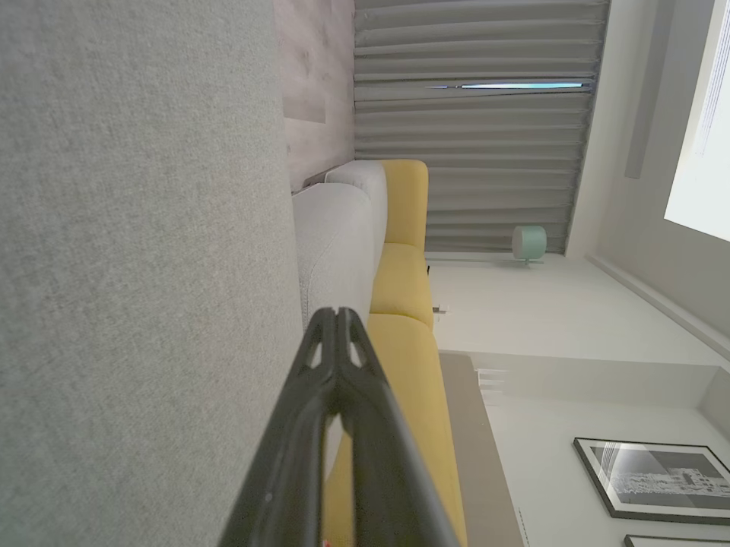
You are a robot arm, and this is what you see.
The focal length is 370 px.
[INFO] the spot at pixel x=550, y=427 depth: 1.85 m.
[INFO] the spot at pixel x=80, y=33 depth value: 0.12 m.
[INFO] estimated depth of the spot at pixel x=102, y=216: 0.13 m.
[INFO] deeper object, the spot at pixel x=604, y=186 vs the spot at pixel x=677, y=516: The spot at pixel x=604, y=186.
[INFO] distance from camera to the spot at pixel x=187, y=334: 0.18 m.
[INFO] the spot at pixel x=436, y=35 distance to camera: 3.23 m.
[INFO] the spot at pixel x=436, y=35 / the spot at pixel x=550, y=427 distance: 3.11 m.
